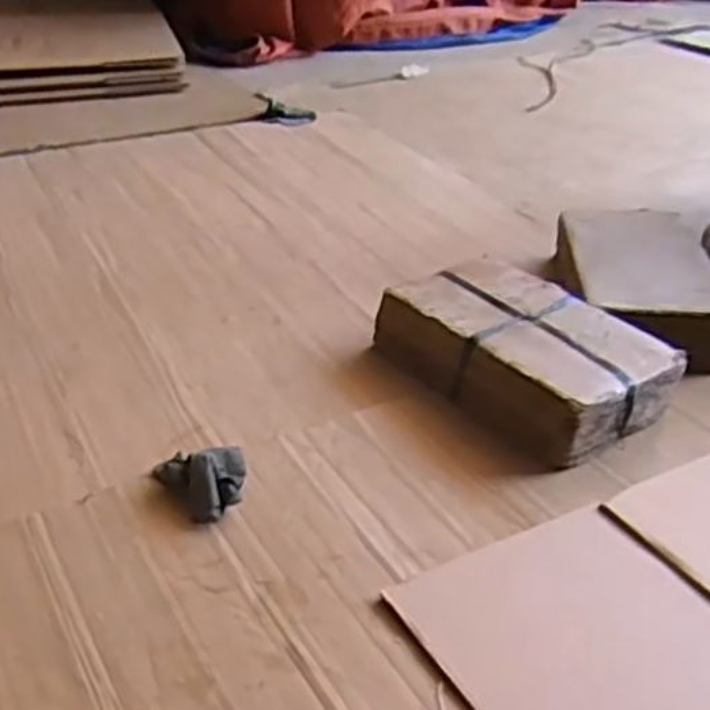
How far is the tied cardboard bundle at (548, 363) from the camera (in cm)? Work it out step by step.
Edges: (386, 289), (649, 426)
True span ≈ 40.6 cm
Span in pixels = √((649 - 386)² + (426 - 289)²) = 297 px
Focal length ≈ 900 px
Depth = focal length × true span / span in pixels = 900 × 40.6 / 297 = 123.0 cm
